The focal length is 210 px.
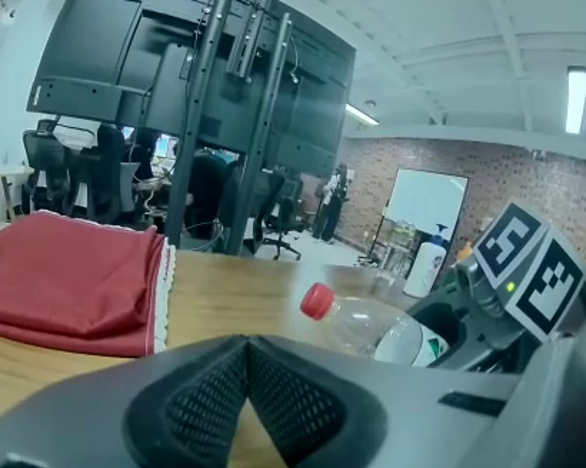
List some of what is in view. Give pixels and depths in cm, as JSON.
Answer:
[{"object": "bottle", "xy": [369, 323], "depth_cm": 17.8}]

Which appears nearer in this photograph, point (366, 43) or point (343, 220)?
point (366, 43)

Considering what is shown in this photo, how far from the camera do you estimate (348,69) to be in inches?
35.45

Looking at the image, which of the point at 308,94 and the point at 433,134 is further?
the point at 433,134

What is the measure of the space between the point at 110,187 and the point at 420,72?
399.1 centimetres

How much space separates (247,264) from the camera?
46.3 centimetres

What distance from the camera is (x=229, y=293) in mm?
335

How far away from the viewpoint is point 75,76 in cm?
35.4

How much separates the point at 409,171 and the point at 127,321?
4211 mm

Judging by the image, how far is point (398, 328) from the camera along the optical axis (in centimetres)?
18.2

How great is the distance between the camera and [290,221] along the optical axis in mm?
2778

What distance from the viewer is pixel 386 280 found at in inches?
25.54

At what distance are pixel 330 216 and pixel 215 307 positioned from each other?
184.35 inches

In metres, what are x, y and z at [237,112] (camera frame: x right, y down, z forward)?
(-0.171, -0.411, 0.648)

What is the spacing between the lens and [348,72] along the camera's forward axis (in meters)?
0.904

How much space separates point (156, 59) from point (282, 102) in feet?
1.544

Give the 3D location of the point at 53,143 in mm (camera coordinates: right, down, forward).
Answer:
(-1650, -652, 882)

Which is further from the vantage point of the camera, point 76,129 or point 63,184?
point 63,184
